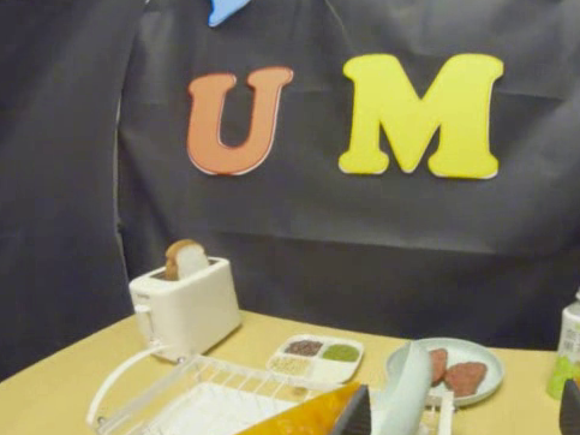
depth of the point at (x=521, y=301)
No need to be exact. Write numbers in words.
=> Twenty-eight inches.
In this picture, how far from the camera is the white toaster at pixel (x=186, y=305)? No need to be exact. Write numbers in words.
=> Twenty-seven inches.
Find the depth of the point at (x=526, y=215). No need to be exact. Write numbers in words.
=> Twenty-seven inches.
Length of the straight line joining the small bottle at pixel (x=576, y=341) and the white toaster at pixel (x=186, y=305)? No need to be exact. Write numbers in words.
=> Twenty-six inches.
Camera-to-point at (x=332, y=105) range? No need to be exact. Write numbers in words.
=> Thirty-four inches.
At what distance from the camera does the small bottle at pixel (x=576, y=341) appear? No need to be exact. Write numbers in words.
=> Sixteen inches.
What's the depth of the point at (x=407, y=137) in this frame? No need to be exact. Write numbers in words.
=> Thirty-one inches.
